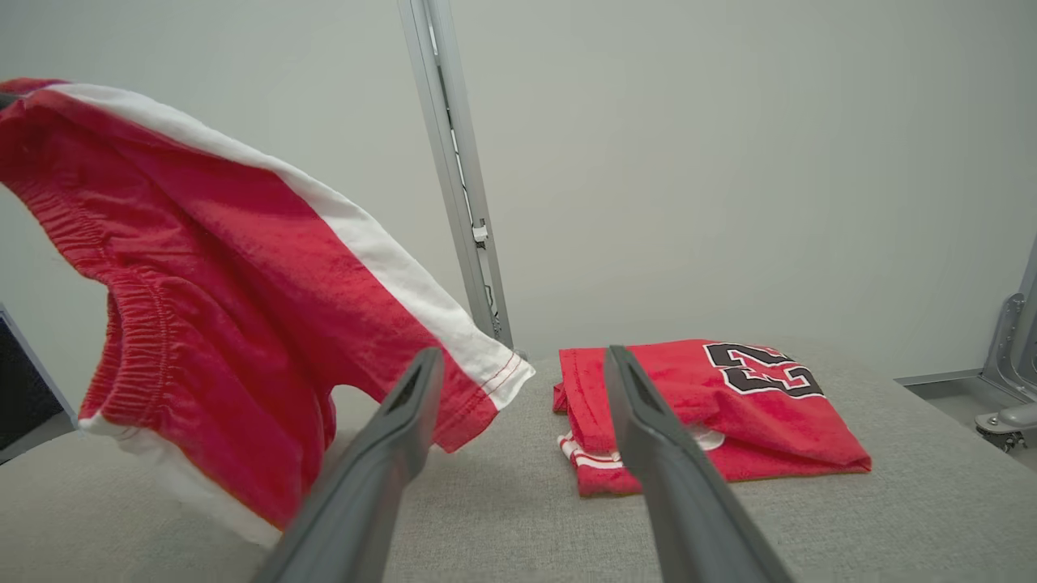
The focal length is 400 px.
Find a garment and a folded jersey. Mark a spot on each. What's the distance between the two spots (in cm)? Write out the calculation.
Garment: pixel (227, 282), depth ≈ 20.9 cm
Folded jersey: pixel (729, 405), depth ≈ 27.8 cm
Gap across the image ≈ 31.5 cm
Depth gap = 27.8 − 20.9 = 6.9 cm
Straight-line distance = √(gap across the image² + depth gap²) = √(31.5² + 6.9²) = 32.2 cm
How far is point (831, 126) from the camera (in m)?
0.622
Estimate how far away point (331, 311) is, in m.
0.208
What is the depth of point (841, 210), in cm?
66.8
